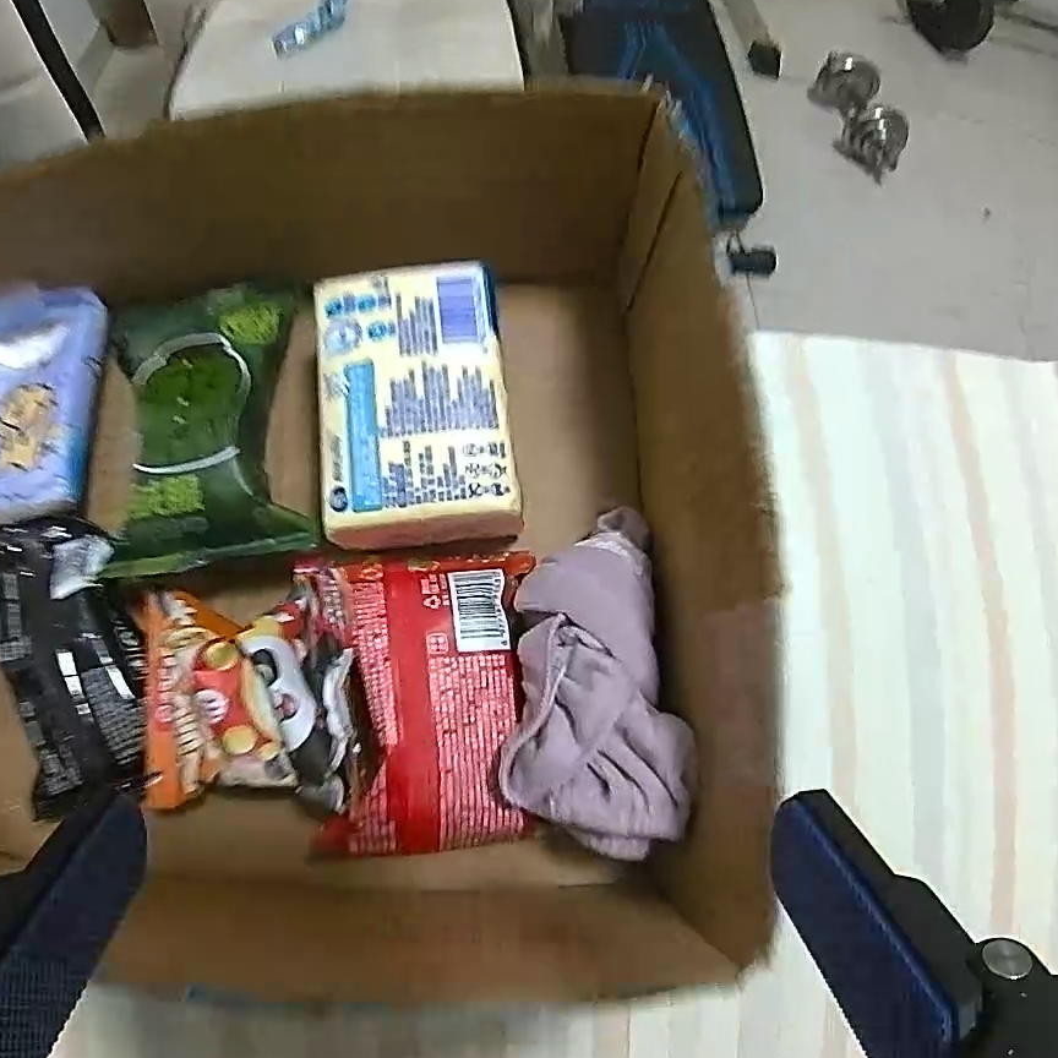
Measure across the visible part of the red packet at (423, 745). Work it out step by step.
Real size ≈ 9.7 cm
Edge pixels: (420, 559), (425, 855)
Apparent size = √((425 − 420)² + (855 − 559)²) = 296 px
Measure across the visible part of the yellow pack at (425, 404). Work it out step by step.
Real size ≈ 6.1 cm
Edge pixels: (319, 412), (507, 399)
Apparent size = √((507 − 319)² + (412 − 399)²) = 188 px
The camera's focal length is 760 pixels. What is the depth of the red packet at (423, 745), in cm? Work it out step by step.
Depth = focal length × real size / apparent size = 760 × 9.7 / 296 = 24.9 cm
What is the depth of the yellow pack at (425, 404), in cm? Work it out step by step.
Depth = focal length × real size / apparent size = 760 × 6.1 / 188 = 24.7 cm
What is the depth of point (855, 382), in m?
0.292
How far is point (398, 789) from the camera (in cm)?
22.3
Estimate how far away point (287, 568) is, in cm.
28.2
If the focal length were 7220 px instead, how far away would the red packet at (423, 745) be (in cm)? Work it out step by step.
Depth = focal length × real size / apparent size = 7220 × 9.7 / 296 = 236.6 cm
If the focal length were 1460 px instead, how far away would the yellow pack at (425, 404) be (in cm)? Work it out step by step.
Depth = focal length × real size / apparent size = 1460 × 6.1 / 188 = 47.4 cm
